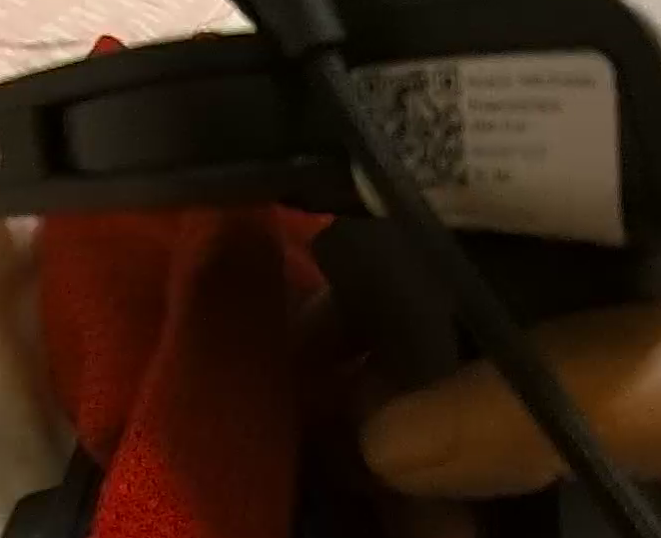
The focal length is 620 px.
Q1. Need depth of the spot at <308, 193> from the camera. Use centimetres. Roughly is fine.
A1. 7 cm

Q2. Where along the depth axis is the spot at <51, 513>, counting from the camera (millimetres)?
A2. 81 mm

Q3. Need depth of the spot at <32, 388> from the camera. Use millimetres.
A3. 113 mm

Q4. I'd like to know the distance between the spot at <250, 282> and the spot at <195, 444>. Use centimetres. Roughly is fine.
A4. 3 cm

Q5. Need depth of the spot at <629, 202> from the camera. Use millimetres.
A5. 47 mm

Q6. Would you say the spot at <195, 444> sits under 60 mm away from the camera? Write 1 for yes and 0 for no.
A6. 0

